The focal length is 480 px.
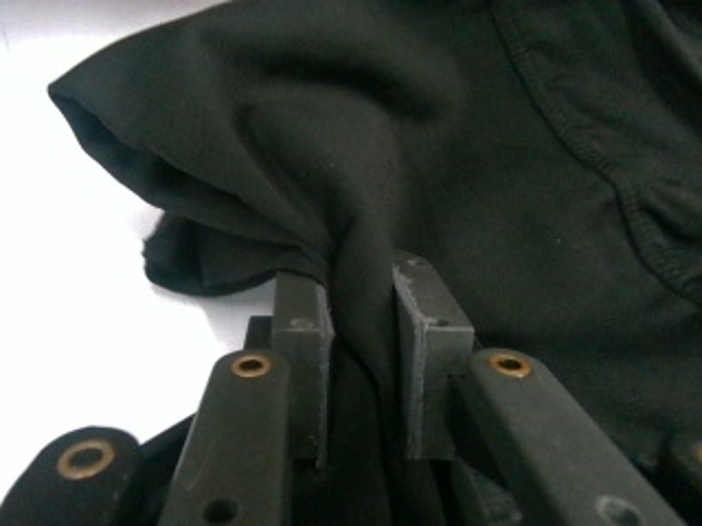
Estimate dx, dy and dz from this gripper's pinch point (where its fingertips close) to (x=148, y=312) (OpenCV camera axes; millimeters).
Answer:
(-55, 7, 16)

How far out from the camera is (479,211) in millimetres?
114

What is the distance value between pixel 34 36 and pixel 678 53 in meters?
0.204

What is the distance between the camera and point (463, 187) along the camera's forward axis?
0.117 m

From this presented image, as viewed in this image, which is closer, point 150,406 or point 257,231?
point 257,231

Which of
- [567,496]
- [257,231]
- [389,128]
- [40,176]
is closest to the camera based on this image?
[567,496]

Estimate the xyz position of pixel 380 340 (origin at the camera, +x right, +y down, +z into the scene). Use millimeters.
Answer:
(5, 14, 85)

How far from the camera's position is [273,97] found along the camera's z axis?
0.338ft

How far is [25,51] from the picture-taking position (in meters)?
0.163

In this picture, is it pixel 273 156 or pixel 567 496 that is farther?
pixel 273 156

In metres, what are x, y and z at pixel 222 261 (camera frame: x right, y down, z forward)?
(-0.027, 0.000, 0.099)

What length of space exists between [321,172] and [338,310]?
0.091 ft

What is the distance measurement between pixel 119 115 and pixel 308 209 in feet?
0.144

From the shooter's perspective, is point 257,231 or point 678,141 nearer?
point 257,231

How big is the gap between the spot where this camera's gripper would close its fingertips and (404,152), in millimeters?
36

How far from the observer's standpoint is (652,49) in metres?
0.131

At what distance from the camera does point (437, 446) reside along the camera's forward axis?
0.076 m

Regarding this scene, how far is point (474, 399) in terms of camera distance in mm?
66

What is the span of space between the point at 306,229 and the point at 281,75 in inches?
1.52

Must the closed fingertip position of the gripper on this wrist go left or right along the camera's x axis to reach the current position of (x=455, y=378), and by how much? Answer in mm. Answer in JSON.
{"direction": "right", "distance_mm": 17}

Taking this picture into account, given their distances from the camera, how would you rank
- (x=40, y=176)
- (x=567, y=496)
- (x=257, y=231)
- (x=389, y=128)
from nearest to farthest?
(x=567, y=496)
(x=257, y=231)
(x=389, y=128)
(x=40, y=176)

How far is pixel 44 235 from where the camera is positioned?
0.448 ft

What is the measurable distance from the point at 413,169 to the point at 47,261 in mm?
109

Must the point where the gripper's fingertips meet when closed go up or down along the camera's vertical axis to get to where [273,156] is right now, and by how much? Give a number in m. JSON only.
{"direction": "up", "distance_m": 0.028}

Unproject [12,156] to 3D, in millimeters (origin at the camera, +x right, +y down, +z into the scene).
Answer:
(-112, -35, 147)

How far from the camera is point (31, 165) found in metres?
0.145
